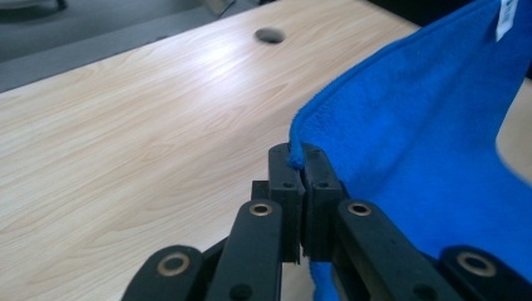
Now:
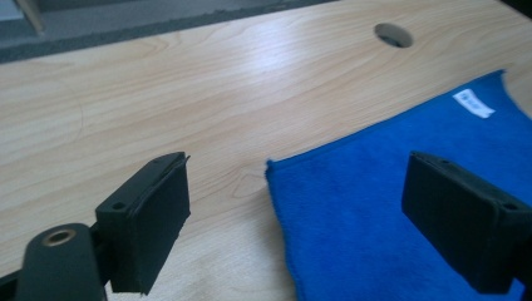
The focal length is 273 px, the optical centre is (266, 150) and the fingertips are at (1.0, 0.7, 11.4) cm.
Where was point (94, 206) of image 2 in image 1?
[49, 180]
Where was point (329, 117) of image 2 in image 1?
[215, 100]
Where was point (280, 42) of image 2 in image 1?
[180, 55]
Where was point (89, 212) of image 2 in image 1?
[47, 184]
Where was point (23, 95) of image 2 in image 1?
out of view
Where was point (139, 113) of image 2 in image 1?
[76, 120]
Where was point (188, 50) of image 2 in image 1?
[109, 73]
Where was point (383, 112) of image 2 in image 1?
[255, 90]
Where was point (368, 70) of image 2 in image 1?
[246, 65]
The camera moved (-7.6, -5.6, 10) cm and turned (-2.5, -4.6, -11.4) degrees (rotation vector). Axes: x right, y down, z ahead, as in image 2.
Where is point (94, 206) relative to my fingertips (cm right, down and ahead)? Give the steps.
In image 1: (49, 180)
Lens distortion: small
Without the rotation = (49, 180) rotated by (2.5, 4.6, 11.4) degrees = (82, 128)
Disparity in y = 128 − 206 = -78 px
Pixels from centre = 128 − 150 = -22 px
Depth = (focal length × move down − pixels from centre × move ahead) / disparity = (273 × (-5.6) − (-22) × 10) / (-78) = (-1528.8 − (-220)) / (-78) = -1308.8 / (-78) = 16.8 cm
Right of the camera = (x − centre x) × depth / focal length = (94 − 266) × 16.8 / 273 = -10.6 cm
Down from the camera = (y − centre y) × depth / focal length = (206 − 150) × 16.8 / 273 = 3.4 cm
From the fingertips = (right, down, depth) − fingertips = (-10.6, 3.4, 16.8) − (1.0, 0.7, 11.4) = (-11.6, 2.7, 5.4) cm
Would the fingertips close on that exact spot? no
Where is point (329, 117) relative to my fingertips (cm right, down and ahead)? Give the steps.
In image 1: (215, 100)
Lens distortion: small
Without the rotation = (215, 100) rotated by (2.5, 4.6, 11.4) degrees = (249, 81)
Disparity in x = 249 − 329 = -80 px
Pixels from centre = 249 − 266 = -17 px
Depth = (focal length × move right − pixels from centre × move ahead) / disparity = (273 × (-7.6) − (-17) × 10) / (-80) = (-2074.8 − (-170)) / (-80) = -1904.8 / (-80) = 23.8 cm
Right of the camera = (x − centre x) × depth / focal length = (329 − 266) × 23.8 / 273 = 5.5 cm
Down from the camera = (y − centre y) × depth / focal length = (117 − 150) × 23.8 / 273 = -2.9 cm
From the fingertips = (right, down, depth) − fingertips = (5.5, -2.9, 23.8) − (1.0, 0.7, 11.4) = (4.5, -3.6, 12.4) cm
Would the fingertips close on that exact spot? no
